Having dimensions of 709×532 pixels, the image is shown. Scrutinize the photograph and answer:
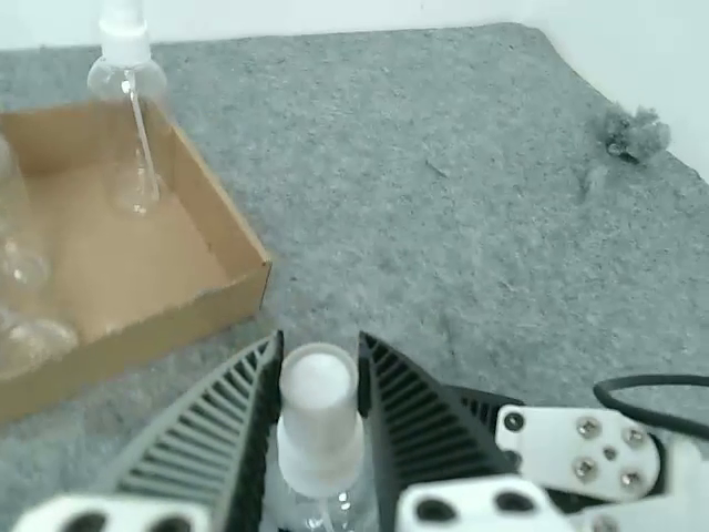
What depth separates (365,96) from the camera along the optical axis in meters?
0.56

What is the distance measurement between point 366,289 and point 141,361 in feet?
0.59

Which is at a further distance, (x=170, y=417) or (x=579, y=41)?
(x=579, y=41)

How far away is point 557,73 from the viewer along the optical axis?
0.67 metres

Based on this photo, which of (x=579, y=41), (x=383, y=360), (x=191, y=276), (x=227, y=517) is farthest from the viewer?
(x=579, y=41)

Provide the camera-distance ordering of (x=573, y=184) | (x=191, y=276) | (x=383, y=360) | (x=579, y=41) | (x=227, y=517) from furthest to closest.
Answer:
(x=579, y=41) → (x=573, y=184) → (x=191, y=276) → (x=383, y=360) → (x=227, y=517)

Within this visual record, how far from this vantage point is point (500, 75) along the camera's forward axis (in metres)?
0.64

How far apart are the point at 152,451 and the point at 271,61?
53.7 centimetres

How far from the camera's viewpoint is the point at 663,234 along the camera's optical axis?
54.0 centimetres

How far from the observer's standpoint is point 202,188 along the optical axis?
0.39m

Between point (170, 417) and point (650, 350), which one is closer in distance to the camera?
point (170, 417)

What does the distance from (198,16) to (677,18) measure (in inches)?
22.79

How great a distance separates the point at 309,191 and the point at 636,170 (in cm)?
39.5

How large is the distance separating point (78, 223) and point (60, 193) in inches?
1.35

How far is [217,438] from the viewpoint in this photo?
0.09m

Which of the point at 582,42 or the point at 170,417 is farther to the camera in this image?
the point at 582,42

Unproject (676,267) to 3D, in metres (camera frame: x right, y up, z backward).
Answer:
(0.333, 0.003, -0.516)

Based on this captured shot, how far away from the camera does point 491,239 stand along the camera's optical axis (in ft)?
1.59

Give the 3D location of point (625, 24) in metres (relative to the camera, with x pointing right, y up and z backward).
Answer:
(0.379, 0.341, -0.694)

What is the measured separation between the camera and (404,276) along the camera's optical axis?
1.438ft

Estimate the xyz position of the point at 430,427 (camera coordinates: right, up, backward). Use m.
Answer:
(0.014, -0.029, -0.093)

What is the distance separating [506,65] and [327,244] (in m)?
0.39

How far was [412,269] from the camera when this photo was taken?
1.456 ft
